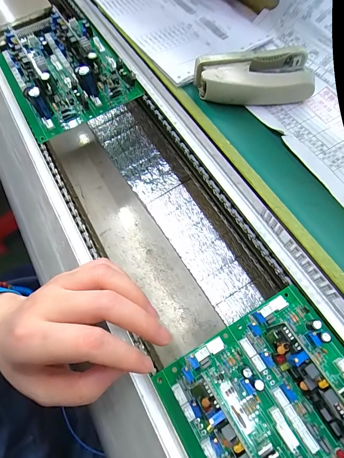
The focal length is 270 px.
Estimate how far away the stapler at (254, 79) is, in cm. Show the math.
Opposite edges: (194, 84), (313, 74)
Actual size ≈ 12.5 cm
Size in pixels = sqrt((313 - 194)^2 + (84 - 74)^2) = 119 px
Depth = focal length * actual size / size in pixels = 270 * 12.5 / 119 = 28.4 cm
